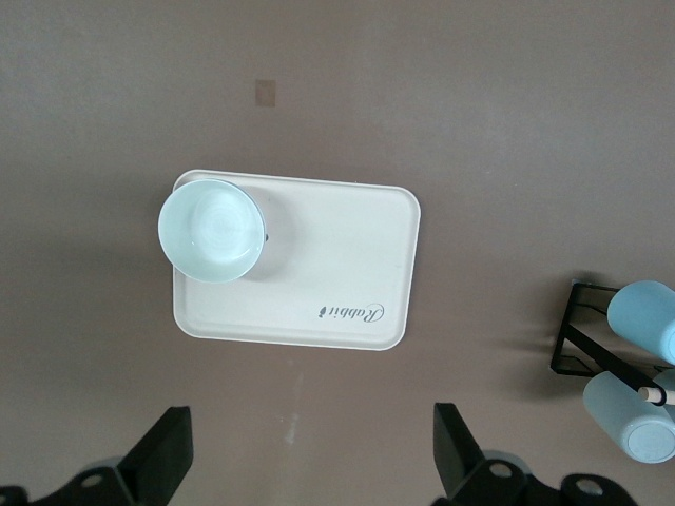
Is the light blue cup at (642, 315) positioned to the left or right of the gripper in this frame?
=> Right.
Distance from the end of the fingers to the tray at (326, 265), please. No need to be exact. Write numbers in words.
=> Thirty-seven centimetres.
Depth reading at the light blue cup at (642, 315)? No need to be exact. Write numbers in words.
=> Forty-three centimetres.
